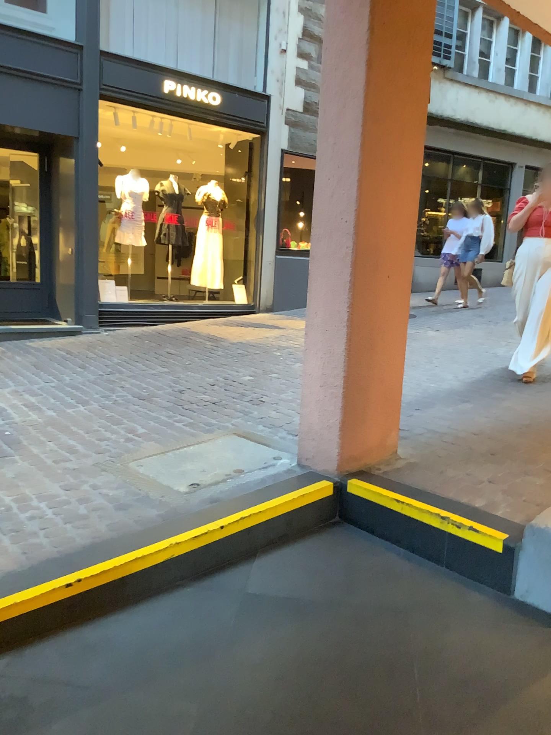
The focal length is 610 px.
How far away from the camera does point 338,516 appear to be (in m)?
2.88

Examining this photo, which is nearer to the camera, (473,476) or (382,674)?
(382,674)

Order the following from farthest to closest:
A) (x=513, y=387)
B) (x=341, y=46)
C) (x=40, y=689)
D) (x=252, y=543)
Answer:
1. (x=513, y=387)
2. (x=341, y=46)
3. (x=252, y=543)
4. (x=40, y=689)

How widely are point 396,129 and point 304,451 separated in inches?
62.6

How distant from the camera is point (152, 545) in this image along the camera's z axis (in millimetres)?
2234

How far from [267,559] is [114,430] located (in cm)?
151

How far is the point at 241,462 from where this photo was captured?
3.12 meters

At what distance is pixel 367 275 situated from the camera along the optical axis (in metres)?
2.87

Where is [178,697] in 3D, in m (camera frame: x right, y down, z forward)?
(-0.27, 0.93, 1.68)

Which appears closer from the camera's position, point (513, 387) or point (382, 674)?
point (382, 674)

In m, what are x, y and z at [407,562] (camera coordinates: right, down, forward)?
(0.55, 0.84, 2.53)

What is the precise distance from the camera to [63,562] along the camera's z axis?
2086 mm

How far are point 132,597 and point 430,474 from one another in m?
1.53

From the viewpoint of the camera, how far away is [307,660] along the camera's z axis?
1850mm

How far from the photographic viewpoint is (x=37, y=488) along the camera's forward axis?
278cm

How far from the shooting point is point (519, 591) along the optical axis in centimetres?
223

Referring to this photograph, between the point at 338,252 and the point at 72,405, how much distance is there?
2.29m

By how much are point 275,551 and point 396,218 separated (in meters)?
1.65

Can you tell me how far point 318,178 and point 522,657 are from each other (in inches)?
83.3

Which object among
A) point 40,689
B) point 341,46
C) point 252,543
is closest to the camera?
point 40,689

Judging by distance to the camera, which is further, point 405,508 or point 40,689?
point 405,508

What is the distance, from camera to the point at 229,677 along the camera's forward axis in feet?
5.79

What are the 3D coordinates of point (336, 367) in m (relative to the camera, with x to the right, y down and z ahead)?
(0.30, 0.04, 2.94)
